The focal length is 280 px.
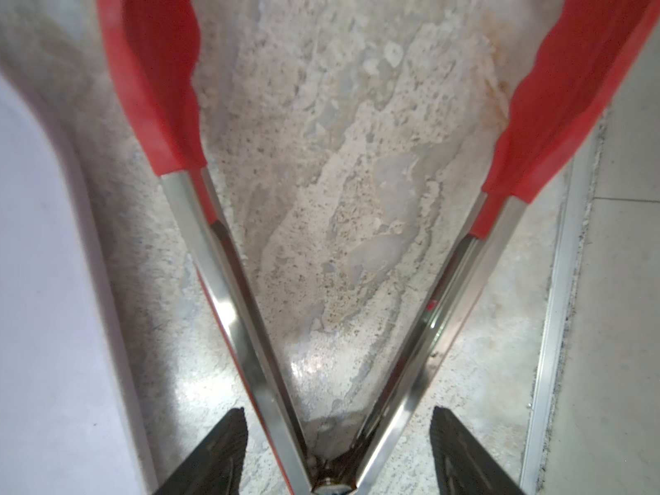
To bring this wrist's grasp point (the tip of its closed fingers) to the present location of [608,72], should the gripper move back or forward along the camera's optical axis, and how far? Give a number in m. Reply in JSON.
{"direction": "back", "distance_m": 0.025}

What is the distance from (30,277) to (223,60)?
8.1 centimetres

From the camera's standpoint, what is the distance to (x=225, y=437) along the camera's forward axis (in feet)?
0.245

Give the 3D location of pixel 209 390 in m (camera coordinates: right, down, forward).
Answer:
(-0.045, 0.050, 0.102)

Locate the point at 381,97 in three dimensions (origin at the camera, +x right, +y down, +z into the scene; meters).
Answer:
(0.016, -0.044, 0.091)

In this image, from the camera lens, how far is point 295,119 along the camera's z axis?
88mm

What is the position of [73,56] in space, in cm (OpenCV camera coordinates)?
(-6.5, -4.5, 7.6)

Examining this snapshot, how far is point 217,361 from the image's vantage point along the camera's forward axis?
100 mm

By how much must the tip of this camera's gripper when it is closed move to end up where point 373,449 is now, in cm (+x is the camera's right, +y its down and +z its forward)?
(1.5, 1.4, 0.8)

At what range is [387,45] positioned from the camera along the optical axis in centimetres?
8.8

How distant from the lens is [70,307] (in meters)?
0.086

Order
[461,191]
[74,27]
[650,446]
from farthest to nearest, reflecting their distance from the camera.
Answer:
1. [650,446]
2. [461,191]
3. [74,27]

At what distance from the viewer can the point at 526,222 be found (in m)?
0.108

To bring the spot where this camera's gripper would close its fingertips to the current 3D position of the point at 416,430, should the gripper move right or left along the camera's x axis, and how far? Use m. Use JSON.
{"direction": "right", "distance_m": 0.040}

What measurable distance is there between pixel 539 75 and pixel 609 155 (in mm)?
115

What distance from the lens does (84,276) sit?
0.275ft

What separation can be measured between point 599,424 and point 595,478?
0.128ft

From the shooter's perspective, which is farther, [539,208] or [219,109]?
[539,208]

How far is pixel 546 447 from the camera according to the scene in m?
0.210

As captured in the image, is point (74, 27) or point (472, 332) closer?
point (74, 27)

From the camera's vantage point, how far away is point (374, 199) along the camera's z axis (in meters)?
0.097

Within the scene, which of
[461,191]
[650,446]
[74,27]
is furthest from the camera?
[650,446]

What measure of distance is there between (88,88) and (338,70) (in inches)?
2.65

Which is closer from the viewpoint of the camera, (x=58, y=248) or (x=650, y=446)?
(x=58, y=248)

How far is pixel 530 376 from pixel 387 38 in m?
0.146

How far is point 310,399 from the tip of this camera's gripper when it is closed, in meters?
0.022

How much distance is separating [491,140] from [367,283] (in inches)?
2.54
